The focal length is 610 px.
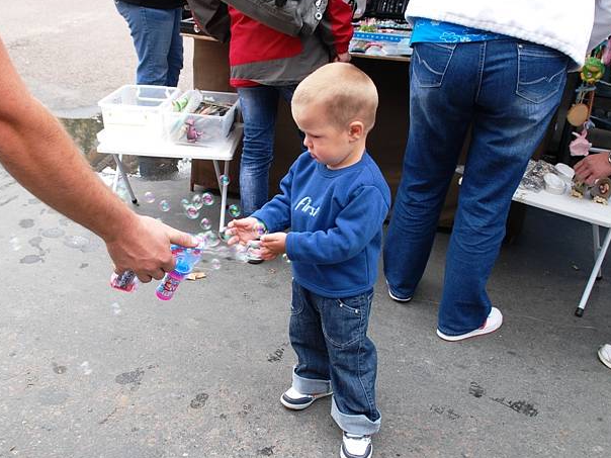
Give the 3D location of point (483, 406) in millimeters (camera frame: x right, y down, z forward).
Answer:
(705, 708, 2469)

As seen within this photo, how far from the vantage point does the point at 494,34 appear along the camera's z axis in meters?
2.20

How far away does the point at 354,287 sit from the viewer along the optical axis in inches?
77.1

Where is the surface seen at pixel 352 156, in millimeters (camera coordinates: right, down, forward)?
(144, -224, 1870)

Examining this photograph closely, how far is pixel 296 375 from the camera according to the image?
2.38 metres

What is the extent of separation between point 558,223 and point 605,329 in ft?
3.78

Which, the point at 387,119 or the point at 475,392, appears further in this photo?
the point at 387,119

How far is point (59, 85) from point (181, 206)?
142 inches

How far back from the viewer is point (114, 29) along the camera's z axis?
32.2 feet

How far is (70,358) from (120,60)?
20.1 ft

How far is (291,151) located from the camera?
3843 millimetres

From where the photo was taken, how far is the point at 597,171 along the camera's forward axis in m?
2.94

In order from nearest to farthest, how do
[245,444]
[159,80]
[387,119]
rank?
[245,444] → [387,119] → [159,80]

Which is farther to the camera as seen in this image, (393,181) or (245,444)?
(393,181)

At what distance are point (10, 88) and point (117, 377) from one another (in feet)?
5.07

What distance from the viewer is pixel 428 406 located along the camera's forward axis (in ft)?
8.04

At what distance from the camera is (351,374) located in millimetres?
2118

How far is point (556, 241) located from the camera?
12.5ft

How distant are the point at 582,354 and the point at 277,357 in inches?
54.2

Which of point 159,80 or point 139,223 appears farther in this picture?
point 159,80

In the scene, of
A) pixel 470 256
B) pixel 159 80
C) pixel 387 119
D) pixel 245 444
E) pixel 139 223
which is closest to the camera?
pixel 139 223

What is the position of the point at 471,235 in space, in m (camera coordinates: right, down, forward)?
(0.71, 0.03, 2.65)

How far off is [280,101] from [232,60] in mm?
574
